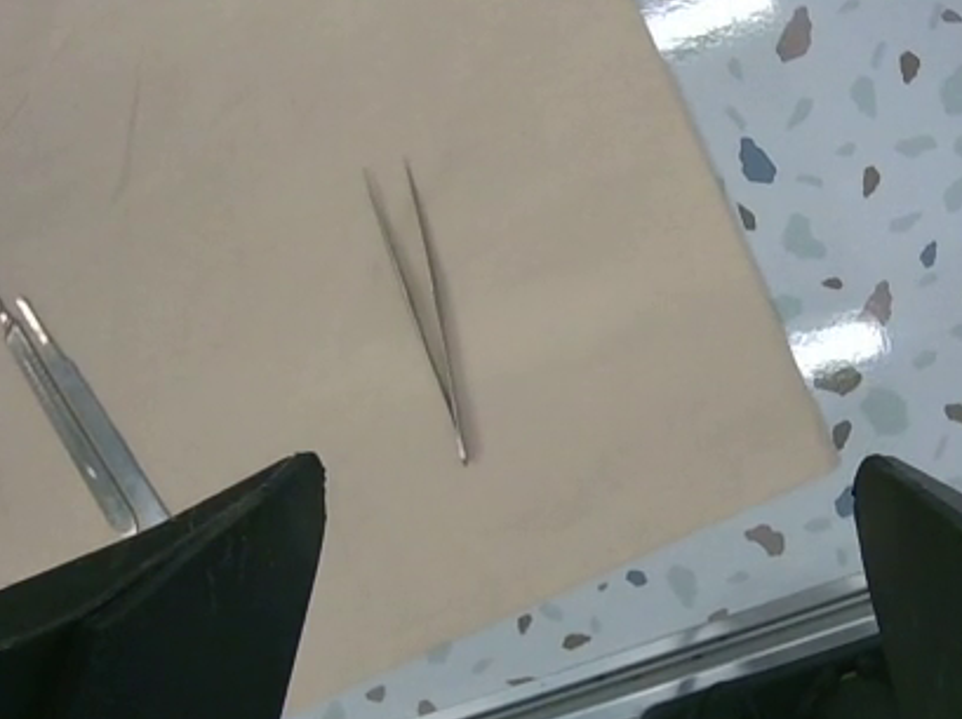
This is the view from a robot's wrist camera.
<question>Tell me how far the end effector's fingertips are from the tweezers at (78,419). Reply in plain English.</question>
<answer>I estimate 13.5 inches.</answer>
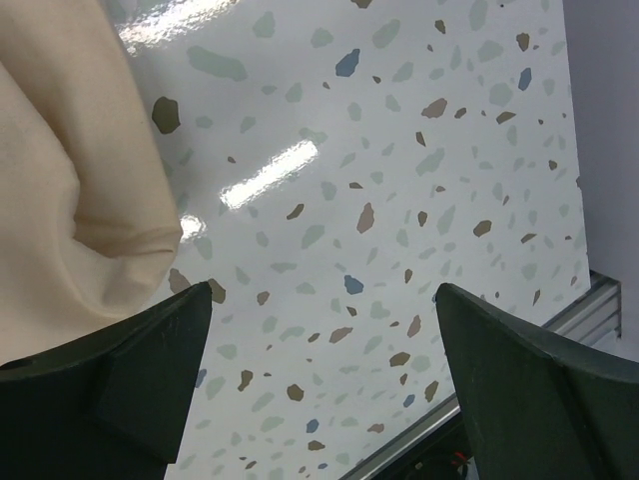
<question>Tell me how far the end effector's fingertips are from the cloth at (90,225). Reply in plain English.</question>
<answer>I estimate 5.9 inches.</answer>
